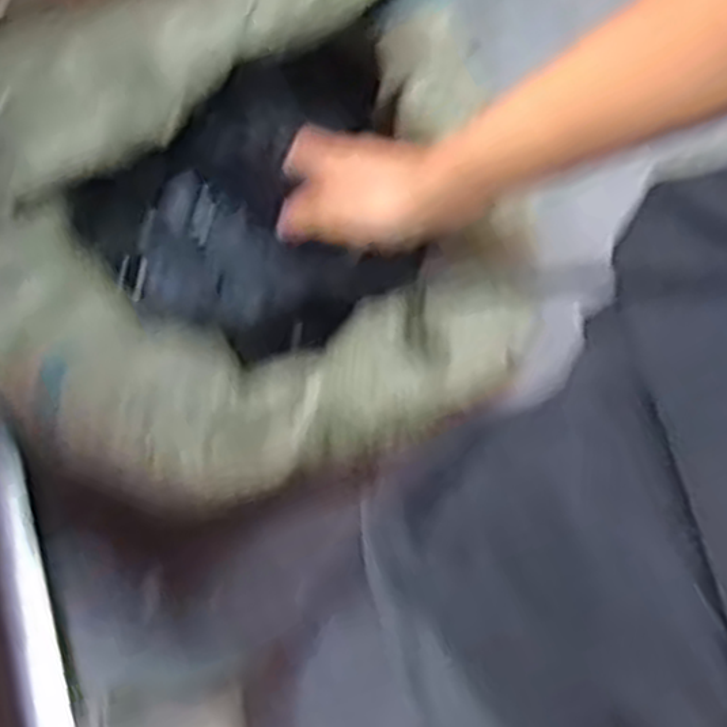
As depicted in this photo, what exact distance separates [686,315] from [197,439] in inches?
10.25

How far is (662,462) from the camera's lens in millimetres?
358

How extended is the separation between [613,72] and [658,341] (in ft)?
0.44

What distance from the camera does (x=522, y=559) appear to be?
1.211 feet

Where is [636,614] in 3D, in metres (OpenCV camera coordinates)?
(0.080, 0.073, 0.346)

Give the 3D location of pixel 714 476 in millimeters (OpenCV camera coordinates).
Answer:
(105, 32, 348)

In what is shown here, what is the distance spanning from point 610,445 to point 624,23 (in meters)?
0.18

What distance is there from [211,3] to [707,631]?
0.50m

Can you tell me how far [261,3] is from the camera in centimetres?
66.2

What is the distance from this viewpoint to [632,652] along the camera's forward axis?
0.34 meters

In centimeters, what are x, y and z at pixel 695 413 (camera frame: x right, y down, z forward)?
(10.2, 1.4, 35.5)

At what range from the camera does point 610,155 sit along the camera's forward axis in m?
0.48

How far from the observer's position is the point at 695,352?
0.36 meters

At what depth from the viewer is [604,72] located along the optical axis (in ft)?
1.47

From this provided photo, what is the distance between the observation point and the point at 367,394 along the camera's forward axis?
0.53 m

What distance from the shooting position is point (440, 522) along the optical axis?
0.40 m
